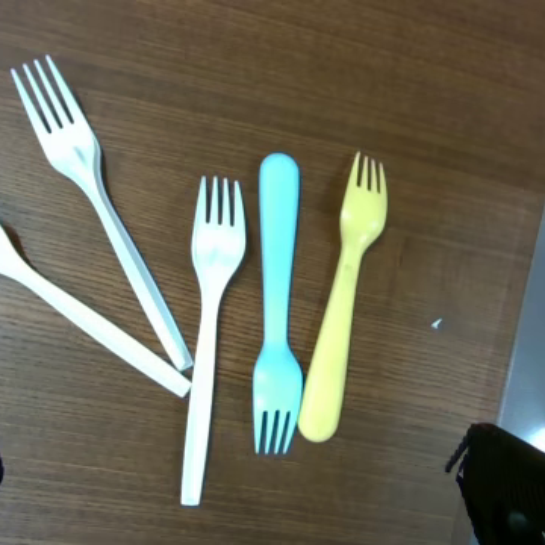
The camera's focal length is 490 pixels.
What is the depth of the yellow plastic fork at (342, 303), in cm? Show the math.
Physical size ≈ 15.5 cm
Edge pixels: (311, 439), (375, 163)
Size in the image = √((375 - 311)² + (439 - 163)²) = 283 px
Distance = focal length × physical size / size in the image = 490 × 15.5 / 283 = 26.8 cm
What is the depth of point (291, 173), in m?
0.266
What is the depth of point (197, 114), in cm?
27.2
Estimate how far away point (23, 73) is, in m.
0.260
